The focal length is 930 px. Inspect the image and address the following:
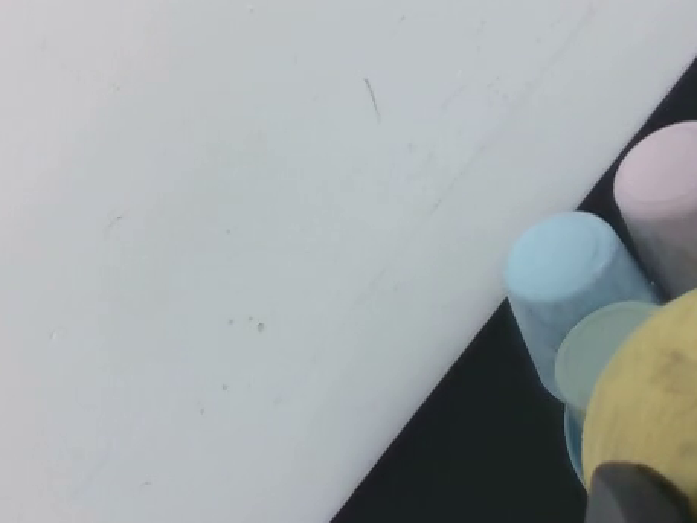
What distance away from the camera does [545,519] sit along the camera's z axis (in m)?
0.532

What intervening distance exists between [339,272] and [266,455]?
0.121 metres

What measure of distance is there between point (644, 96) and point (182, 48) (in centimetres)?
37.5

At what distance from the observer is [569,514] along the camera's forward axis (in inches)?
20.70

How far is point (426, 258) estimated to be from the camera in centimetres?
60.9

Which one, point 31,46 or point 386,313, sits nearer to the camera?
point 31,46

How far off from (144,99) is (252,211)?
89 mm

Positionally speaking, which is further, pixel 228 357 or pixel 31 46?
pixel 228 357

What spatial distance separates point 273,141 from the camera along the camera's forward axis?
1.720 ft

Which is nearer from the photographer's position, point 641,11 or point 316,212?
point 316,212

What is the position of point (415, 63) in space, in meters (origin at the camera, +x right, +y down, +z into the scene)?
(0.041, -0.121, 0.573)

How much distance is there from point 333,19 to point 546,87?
0.594ft

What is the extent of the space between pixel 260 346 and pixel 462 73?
8.50 inches

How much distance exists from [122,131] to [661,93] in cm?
42.7

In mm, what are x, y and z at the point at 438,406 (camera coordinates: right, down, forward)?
(61, 99, 632)

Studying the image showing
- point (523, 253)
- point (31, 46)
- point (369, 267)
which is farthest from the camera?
point (369, 267)

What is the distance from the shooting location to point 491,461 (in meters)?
0.578

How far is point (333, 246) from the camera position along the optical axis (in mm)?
563

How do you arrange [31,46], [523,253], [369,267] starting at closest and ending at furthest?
[31,46] < [523,253] < [369,267]

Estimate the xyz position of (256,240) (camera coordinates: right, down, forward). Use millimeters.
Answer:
(-52, -12, 530)

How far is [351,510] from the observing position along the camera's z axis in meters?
0.615

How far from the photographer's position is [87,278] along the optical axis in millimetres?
475

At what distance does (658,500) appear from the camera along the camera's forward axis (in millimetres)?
102
